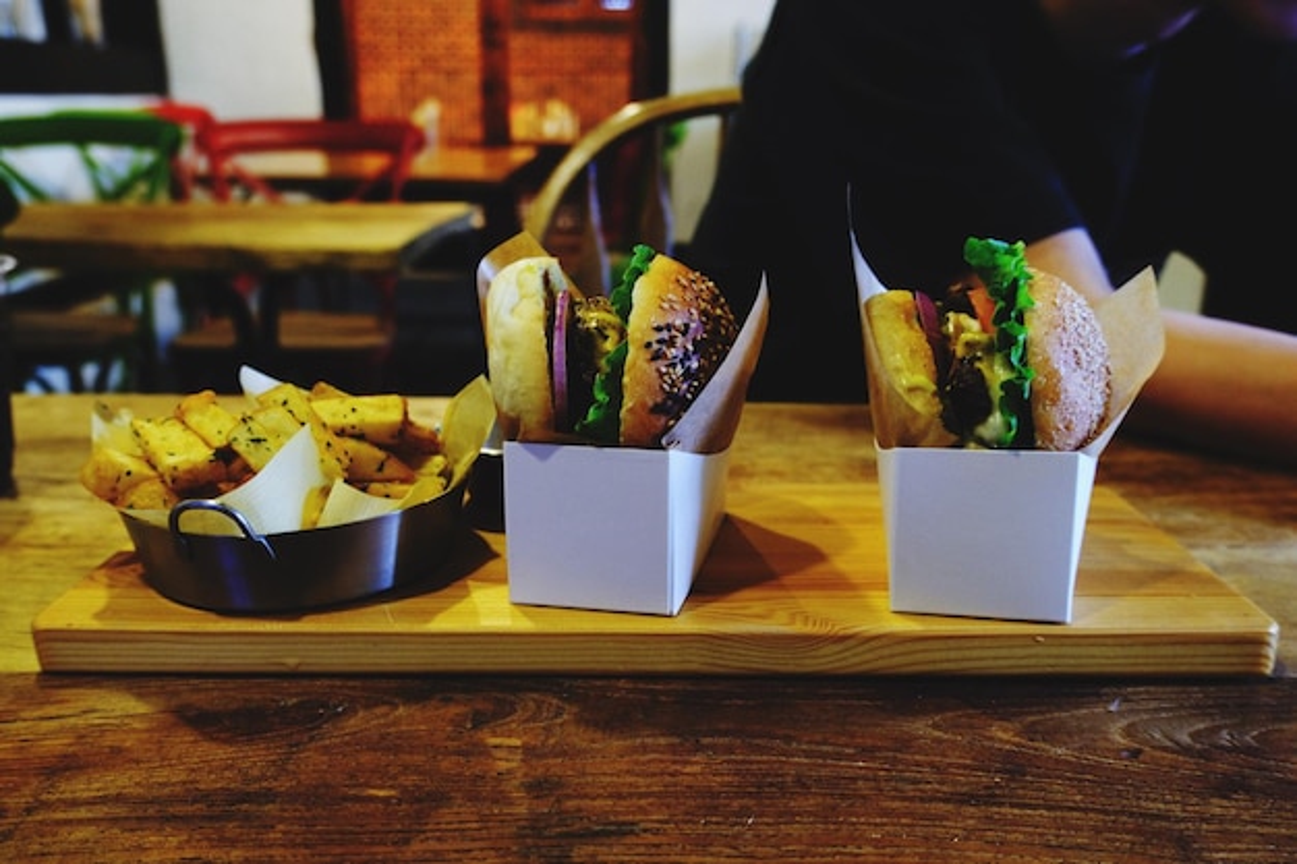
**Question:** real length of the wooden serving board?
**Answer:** 490 millimetres

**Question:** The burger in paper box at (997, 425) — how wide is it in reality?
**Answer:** 92 millimetres

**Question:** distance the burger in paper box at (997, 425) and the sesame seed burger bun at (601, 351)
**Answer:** 159 millimetres

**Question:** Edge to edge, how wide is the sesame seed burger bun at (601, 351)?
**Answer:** 100 millimetres

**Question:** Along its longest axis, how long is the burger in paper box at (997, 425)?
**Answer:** 148 millimetres

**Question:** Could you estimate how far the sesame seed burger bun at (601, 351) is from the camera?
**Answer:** 608 millimetres

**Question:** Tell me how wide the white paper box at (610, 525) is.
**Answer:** 65 millimetres

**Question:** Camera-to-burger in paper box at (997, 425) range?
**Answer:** 583 millimetres

